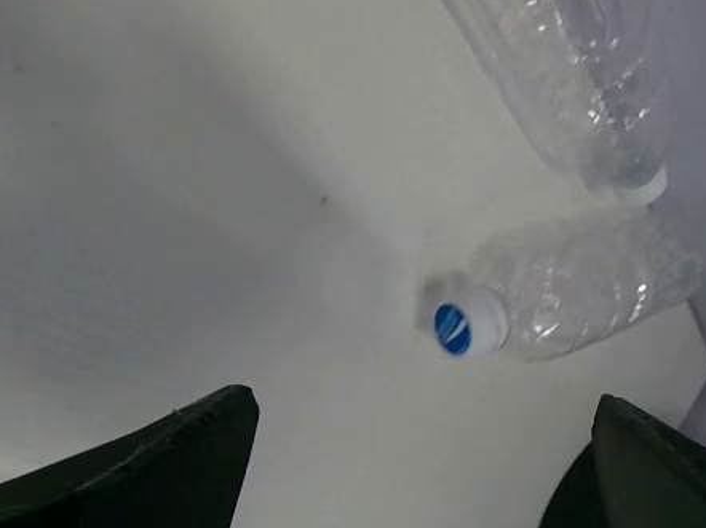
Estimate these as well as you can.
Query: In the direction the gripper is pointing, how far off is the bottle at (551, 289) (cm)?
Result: 13.0
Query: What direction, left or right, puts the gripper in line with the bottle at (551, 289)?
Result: right
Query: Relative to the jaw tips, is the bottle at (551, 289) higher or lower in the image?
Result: higher
